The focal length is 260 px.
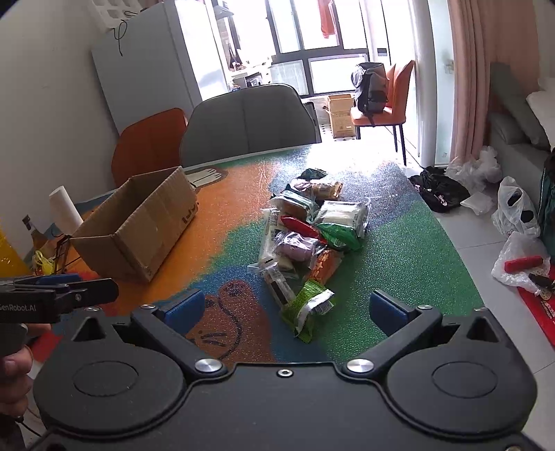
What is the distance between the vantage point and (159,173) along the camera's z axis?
18.01 inches

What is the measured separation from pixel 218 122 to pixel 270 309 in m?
0.75

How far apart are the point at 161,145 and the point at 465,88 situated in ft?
6.03

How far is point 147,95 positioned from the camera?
97.2cm

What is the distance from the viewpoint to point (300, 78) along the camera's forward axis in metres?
2.84

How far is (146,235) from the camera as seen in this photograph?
1.129 feet

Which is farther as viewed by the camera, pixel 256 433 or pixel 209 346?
pixel 209 346

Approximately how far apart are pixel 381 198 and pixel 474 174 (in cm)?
158.6

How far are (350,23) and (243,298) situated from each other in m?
3.37

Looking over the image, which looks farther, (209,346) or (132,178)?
(132,178)

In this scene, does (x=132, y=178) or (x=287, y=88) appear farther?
(x=287, y=88)

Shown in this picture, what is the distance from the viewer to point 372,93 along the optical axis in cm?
166.2

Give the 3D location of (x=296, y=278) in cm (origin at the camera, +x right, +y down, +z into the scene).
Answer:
(1.4, 5.7, 30.9)

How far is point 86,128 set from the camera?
88.8 centimetres

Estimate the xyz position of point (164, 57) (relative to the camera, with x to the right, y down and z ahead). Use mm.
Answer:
(-524, -760, 862)

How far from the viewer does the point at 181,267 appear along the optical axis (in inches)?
14.78

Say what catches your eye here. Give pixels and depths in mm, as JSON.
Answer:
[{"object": "floor", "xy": [475, 230], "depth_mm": 1236}, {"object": "white roll", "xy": [64, 210], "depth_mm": 497}, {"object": "green packet", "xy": [307, 307], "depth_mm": 253}]

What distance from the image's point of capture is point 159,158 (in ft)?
3.36
